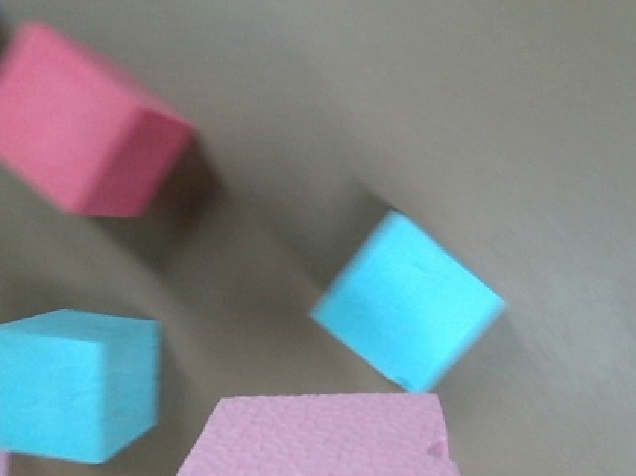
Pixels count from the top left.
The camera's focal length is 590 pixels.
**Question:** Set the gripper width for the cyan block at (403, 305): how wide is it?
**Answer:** 6.3 centimeters.

